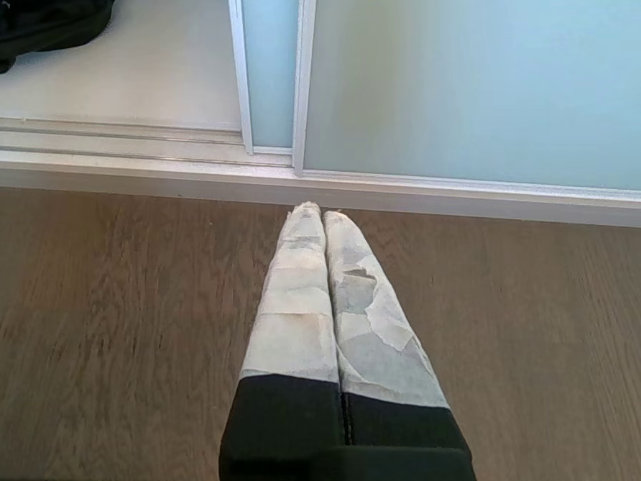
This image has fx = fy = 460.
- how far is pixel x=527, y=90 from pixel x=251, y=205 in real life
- roughly 46.4 centimeters
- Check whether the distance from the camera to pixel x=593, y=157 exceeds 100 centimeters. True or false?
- false
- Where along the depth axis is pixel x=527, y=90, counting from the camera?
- roughly 62.1 centimeters
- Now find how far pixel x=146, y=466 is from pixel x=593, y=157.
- roughly 80.2 centimeters
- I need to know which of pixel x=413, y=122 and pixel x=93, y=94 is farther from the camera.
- pixel x=93, y=94
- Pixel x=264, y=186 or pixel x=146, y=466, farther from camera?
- pixel x=264, y=186
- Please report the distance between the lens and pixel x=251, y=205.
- roughly 83.7 centimeters
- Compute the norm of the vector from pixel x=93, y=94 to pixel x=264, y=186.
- roughly 36.7 centimeters
